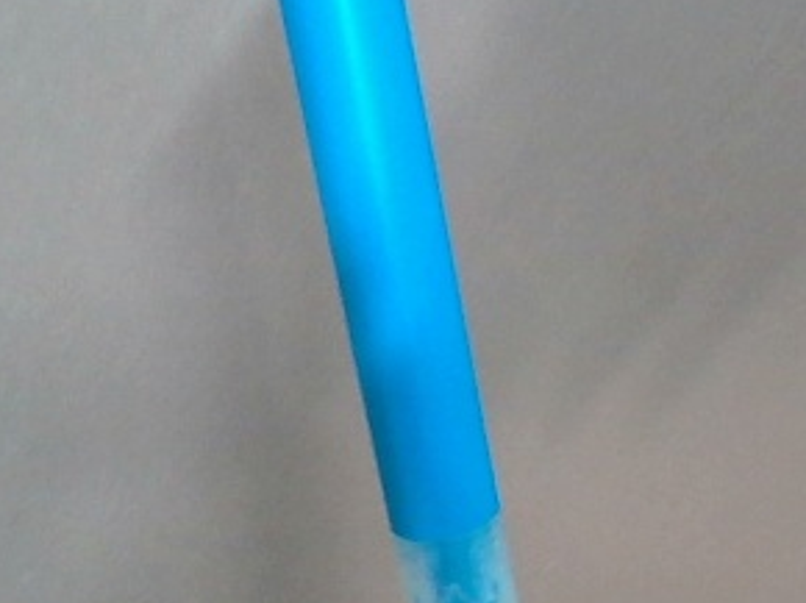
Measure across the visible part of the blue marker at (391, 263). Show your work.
Physical size ≈ 1.4 cm
Endpoints: (337, 274), (452, 251)
Size in the image = √((452 − 337)² + (274 − 251)²) = 117 px
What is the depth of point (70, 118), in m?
0.20
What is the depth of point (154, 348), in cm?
21.8
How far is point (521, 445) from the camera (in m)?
0.24
